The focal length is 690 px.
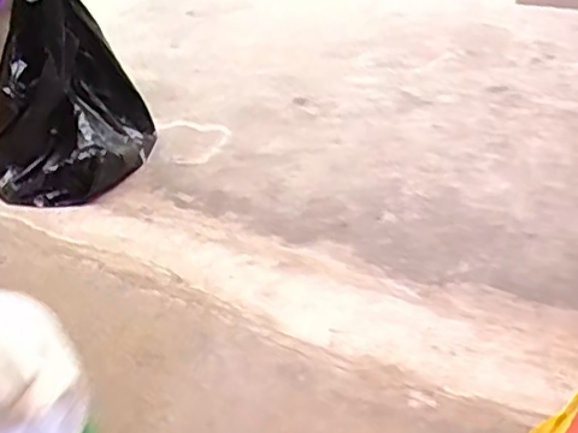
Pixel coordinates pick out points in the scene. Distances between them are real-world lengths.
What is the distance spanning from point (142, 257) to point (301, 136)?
1.978ft

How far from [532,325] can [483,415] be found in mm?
244

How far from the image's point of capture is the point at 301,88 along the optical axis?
6.858ft

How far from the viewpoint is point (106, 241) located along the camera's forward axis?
156.3 cm

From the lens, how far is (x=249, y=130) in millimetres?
1965

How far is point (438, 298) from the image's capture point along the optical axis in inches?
51.86

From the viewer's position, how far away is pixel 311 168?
5.755ft

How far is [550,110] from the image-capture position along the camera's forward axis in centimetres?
181.2

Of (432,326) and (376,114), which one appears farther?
(376,114)

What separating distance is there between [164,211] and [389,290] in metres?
0.596

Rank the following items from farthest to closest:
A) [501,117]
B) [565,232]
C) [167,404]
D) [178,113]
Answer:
[178,113]
[501,117]
[565,232]
[167,404]

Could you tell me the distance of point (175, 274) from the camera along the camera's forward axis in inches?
55.94

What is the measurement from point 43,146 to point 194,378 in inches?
33.98

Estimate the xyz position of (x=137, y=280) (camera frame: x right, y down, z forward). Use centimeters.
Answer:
(-30.7, 13.1, 140.8)

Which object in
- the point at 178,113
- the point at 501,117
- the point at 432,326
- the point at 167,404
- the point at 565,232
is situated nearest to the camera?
the point at 167,404

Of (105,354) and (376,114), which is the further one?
(376,114)

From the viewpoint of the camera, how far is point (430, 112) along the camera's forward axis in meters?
1.878

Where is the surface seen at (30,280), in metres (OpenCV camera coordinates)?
(-0.528, 0.132, 1.419)

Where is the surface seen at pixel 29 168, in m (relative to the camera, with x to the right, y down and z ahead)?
(-0.651, -0.119, 1.742)

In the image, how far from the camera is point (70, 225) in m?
1.618

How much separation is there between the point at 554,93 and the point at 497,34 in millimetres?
303

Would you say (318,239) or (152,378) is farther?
(318,239)

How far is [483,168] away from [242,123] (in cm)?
71.8
